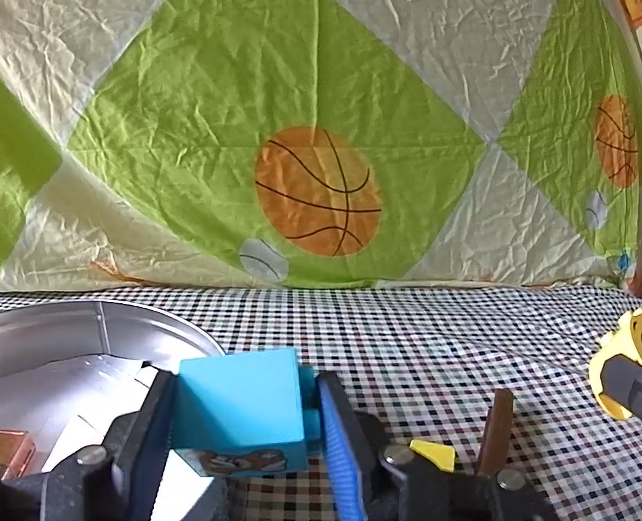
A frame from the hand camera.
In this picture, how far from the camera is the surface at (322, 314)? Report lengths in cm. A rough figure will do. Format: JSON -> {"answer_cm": 44}
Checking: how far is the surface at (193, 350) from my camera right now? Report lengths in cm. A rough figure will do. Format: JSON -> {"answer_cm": 25}
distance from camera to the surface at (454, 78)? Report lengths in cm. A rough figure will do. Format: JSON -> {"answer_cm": 44}
